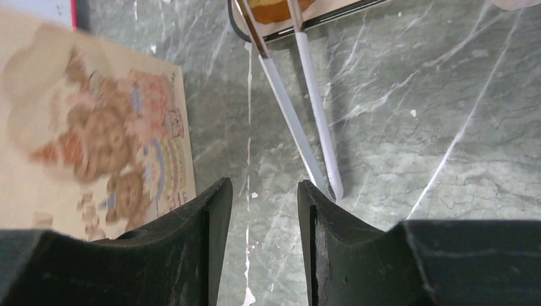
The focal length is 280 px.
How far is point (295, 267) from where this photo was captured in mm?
282

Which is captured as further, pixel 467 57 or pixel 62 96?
pixel 62 96

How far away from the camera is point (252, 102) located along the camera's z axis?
29.6cm

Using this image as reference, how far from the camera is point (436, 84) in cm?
19.8

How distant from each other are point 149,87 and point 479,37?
0.299 m

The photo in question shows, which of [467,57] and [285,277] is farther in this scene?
[285,277]

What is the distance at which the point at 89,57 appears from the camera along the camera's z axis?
23.8cm

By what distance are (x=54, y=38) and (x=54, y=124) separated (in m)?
0.066

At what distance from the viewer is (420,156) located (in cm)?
20.7

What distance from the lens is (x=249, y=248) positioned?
1.038ft

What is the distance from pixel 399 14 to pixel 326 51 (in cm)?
6.2

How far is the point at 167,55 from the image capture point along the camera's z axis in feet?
1.230

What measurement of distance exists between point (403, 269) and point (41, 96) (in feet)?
0.849

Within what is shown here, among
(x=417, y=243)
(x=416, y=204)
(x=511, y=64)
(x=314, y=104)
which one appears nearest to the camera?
(x=417, y=243)

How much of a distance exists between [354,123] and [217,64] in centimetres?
17.8

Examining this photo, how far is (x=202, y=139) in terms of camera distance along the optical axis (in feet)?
1.141

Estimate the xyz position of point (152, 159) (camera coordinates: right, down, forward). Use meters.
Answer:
(-0.133, 0.008, 0.298)

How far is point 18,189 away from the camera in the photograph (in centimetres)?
18.9

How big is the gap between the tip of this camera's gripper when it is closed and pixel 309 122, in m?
0.125

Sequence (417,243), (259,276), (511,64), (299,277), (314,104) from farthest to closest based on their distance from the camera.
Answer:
1. (259,276)
2. (299,277)
3. (314,104)
4. (511,64)
5. (417,243)

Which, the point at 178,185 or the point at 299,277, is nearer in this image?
the point at 299,277

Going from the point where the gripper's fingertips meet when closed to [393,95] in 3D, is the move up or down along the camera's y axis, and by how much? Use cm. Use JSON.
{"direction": "up", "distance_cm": 6.3}

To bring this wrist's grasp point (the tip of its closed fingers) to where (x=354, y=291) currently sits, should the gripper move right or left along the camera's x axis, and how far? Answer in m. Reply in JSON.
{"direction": "right", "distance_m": 0.022}

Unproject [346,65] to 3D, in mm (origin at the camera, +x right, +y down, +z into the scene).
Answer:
(61, -73, 235)

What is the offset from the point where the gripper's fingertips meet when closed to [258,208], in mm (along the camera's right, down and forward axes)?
(-13, 44, 155)

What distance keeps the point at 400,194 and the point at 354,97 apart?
0.287 ft

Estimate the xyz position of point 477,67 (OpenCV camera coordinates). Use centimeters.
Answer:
(13.5, -5.6, 18.3)
